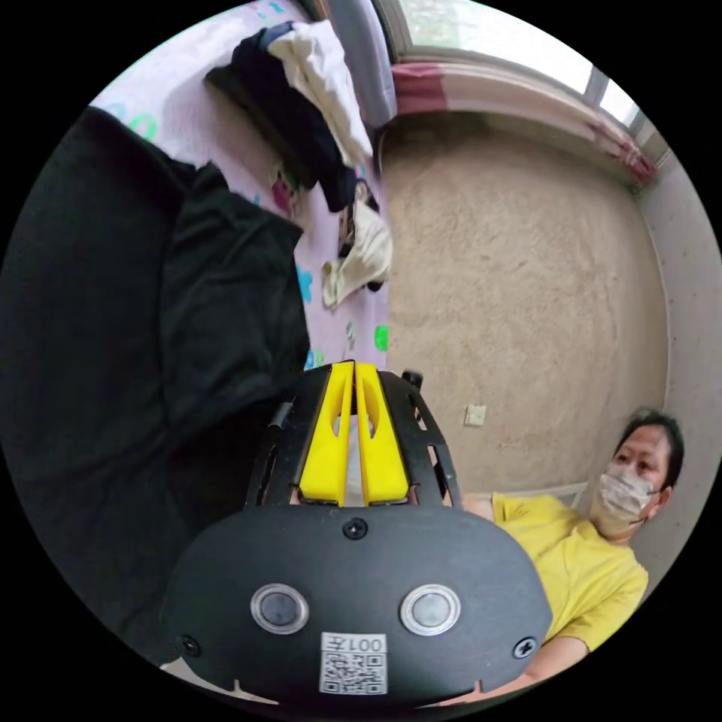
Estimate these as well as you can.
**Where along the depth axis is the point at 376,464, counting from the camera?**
Approximately 7.0 centimetres.

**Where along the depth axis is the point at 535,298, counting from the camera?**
Approximately 81.9 centimetres.

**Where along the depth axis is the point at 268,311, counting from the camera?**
Approximately 29.7 centimetres.

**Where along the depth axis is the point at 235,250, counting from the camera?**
Approximately 22.4 centimetres.

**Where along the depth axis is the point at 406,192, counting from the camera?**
Approximately 88.7 centimetres.

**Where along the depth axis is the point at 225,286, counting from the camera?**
Approximately 22.1 centimetres.

